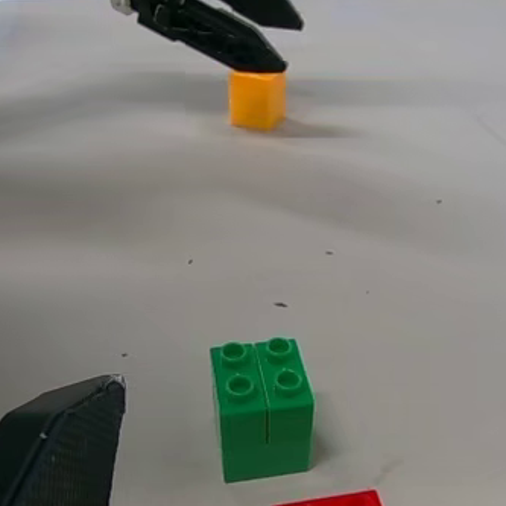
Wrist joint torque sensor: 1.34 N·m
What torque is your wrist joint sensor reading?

1.34 N·m

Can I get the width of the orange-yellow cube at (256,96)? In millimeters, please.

39 millimeters

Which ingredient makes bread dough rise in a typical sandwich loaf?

Yeast

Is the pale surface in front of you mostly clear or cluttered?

Mostly clear

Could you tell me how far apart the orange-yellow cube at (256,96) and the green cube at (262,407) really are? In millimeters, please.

286 millimeters

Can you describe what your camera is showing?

A pale grey surface holds a few brightly coloured objects and some dark specks, with black gripper parts at the top and lower left.

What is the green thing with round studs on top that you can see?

It is a small stack of toy building bricks.

